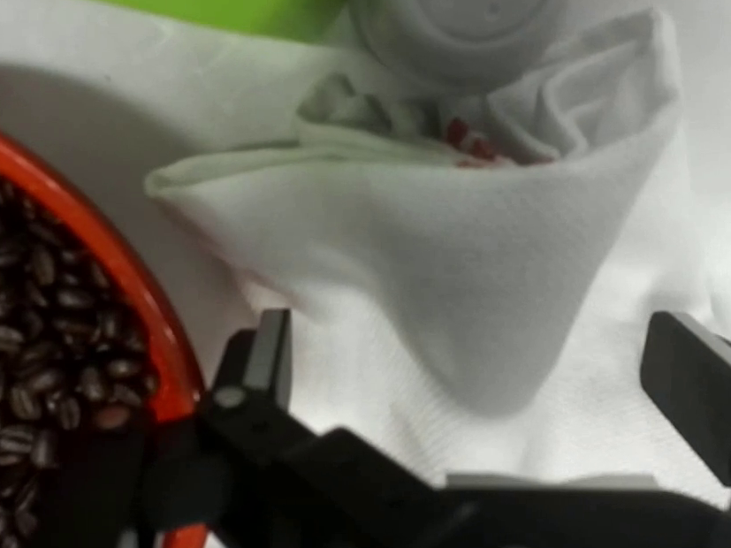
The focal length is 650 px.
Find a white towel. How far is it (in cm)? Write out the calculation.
Pixel: (469, 322)
Opposite edges: (256, 306), (696, 253)
Apparent size = √((696 − 256)² + (306 − 253)²) = 443 px
Real size ≈ 11.6 cm
Depth = focal length × real size / apparent size = 650 × 11.6 / 443 = 17.0 cm
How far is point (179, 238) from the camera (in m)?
0.19
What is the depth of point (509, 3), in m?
0.09
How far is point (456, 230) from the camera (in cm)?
14.4
